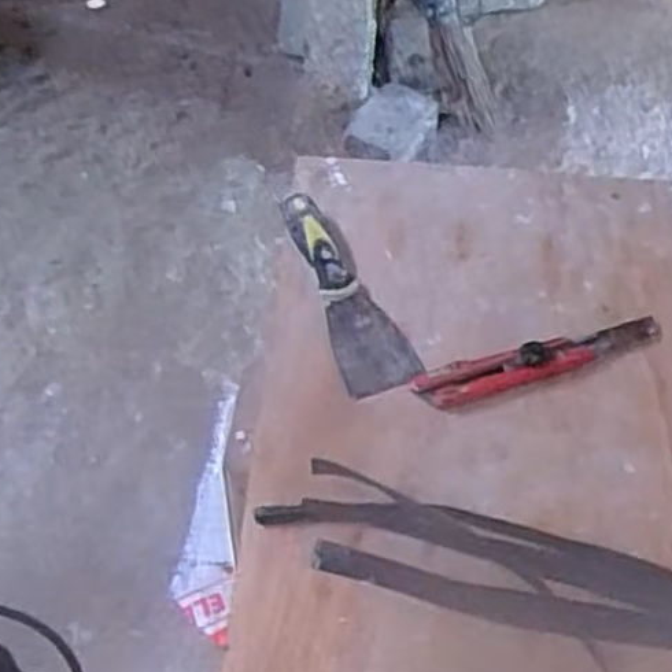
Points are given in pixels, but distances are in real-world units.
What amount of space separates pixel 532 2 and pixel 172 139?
38.87 inches

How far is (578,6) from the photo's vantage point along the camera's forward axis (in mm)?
2403

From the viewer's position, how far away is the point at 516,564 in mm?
620

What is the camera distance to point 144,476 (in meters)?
1.57

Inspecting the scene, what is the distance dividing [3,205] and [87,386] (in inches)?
17.49

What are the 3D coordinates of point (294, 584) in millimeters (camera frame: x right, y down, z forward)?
(-26, 153, 609)

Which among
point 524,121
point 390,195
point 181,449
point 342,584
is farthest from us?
point 524,121

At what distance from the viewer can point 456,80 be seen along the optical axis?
6.478 ft

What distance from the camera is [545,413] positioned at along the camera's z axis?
683 millimetres

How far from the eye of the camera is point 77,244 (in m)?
1.84

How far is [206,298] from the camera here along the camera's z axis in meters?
1.82

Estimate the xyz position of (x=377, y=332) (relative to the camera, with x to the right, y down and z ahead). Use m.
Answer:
(0.031, -0.003, 0.724)

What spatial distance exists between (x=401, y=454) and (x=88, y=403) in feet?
3.64

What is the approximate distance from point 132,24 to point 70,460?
1177 mm

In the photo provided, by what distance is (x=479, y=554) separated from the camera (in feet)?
2.04

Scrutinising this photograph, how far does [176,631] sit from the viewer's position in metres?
1.40

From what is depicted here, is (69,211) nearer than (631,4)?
Yes

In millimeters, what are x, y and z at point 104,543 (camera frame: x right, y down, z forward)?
(-352, 316, 1503)

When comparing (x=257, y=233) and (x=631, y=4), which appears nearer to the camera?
(x=257, y=233)

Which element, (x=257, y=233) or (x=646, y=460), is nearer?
(x=646, y=460)

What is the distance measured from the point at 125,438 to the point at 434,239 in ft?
3.17

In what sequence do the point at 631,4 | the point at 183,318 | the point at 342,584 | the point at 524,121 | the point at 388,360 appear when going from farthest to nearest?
the point at 631,4, the point at 524,121, the point at 183,318, the point at 388,360, the point at 342,584
